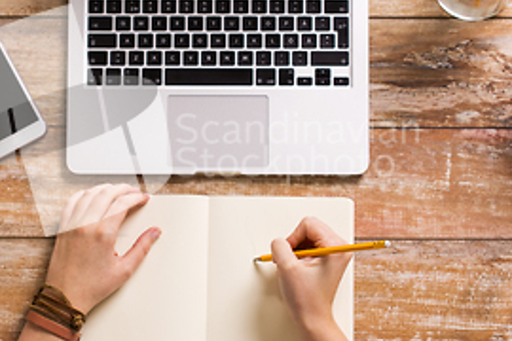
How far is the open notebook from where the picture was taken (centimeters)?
91.5
